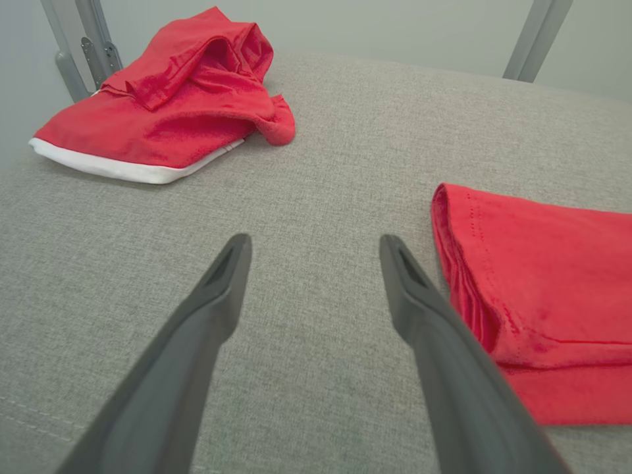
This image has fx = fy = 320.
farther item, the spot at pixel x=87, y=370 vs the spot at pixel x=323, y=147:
the spot at pixel x=323, y=147
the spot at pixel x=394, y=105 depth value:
12 in
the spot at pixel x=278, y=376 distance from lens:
6 in
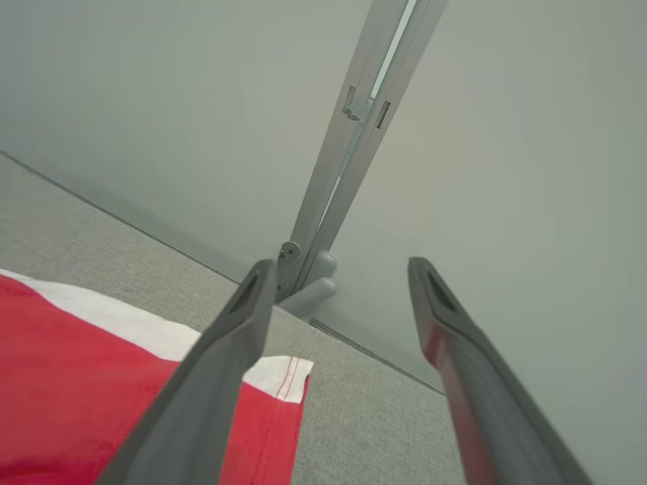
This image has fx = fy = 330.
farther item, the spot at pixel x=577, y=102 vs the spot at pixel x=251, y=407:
the spot at pixel x=577, y=102
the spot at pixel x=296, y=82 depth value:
18 in
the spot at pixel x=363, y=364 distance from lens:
12 in
